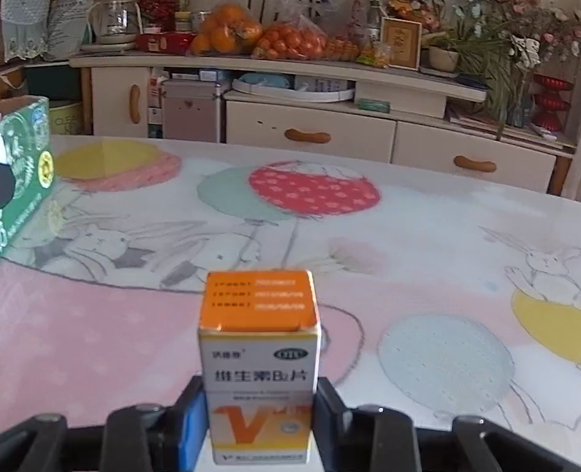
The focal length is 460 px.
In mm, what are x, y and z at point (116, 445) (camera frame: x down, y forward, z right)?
(37, 69, -30)

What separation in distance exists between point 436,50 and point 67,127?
1338mm

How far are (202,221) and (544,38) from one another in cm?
136.7

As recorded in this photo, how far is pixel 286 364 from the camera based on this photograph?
0.103 m

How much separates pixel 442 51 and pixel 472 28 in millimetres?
151

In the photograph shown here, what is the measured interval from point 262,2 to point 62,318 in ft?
4.798

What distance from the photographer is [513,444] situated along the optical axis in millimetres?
72

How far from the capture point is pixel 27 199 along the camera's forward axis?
35.9 cm

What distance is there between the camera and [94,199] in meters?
0.410

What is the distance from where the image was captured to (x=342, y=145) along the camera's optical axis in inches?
53.99

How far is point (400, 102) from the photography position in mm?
1319

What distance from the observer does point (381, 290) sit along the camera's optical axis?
12.21 inches

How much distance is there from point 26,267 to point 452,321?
311 mm

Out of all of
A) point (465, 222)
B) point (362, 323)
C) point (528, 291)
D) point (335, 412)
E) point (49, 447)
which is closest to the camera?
point (49, 447)

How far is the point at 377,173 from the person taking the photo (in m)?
0.510

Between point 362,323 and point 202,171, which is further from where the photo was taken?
point 202,171

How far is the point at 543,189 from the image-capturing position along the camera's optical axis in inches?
50.14

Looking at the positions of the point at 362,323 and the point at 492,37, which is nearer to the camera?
the point at 362,323

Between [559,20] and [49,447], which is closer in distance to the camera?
[49,447]

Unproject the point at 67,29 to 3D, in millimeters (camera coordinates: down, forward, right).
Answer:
(-841, 1510, -861)

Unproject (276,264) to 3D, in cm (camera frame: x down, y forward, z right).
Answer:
(2.1, 33.1, -1.0)

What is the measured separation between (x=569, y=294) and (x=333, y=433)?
0.318m

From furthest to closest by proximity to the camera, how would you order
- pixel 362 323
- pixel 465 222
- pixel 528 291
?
pixel 465 222, pixel 528 291, pixel 362 323
